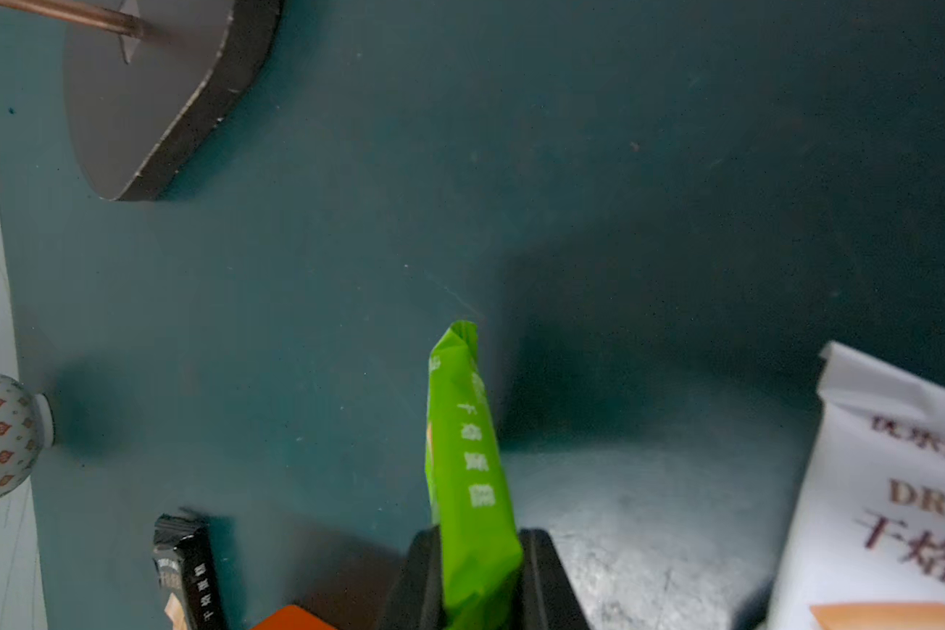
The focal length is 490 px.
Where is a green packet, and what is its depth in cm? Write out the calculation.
Pixel: (482, 552)
Opposite edges: (440, 529), (514, 524)
Size in the image = sqrt((514 - 440)**2 + (529 - 524)**2) = 74 px
Real size ~ 1.3 cm
Depth = focal length * real size / size in the image = 490 * 1.3 / 74 = 8.6 cm
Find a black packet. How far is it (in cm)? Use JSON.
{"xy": [182, 555], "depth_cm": 27.3}
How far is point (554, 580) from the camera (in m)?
0.080
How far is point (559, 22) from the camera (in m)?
0.138
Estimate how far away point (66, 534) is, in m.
0.453
